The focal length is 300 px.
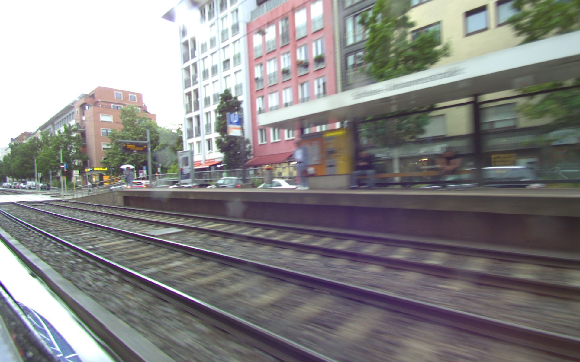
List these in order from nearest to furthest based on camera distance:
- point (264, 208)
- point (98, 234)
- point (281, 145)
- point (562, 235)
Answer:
point (562, 235), point (98, 234), point (264, 208), point (281, 145)

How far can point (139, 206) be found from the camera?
18638 mm

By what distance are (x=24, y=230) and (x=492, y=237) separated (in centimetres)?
1413

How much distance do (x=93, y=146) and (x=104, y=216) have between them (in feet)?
176

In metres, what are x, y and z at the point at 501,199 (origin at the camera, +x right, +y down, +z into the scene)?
(4.19, 0.37, 5.85)

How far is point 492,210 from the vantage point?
6.53 m

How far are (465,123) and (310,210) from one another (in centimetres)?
1263

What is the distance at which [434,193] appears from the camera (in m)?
6.62

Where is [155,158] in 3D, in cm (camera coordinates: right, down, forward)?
(-2601, -421, 6042)

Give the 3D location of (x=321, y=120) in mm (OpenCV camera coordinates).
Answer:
(1312, -2113, 11062)

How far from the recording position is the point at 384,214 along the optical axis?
320 inches

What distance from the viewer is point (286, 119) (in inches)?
416

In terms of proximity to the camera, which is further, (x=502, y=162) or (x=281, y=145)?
(x=281, y=145)

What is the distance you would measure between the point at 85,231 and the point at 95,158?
57563mm

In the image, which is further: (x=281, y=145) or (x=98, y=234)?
(x=281, y=145)

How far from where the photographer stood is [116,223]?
11014mm

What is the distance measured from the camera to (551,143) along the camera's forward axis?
1476cm

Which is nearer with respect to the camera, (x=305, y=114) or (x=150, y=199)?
(x=305, y=114)

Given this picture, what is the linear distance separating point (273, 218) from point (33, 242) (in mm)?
6757

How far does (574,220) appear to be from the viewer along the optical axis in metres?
5.69

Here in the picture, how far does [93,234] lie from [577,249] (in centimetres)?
1165

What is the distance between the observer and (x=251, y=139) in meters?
29.0

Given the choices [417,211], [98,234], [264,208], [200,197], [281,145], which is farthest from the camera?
[281,145]
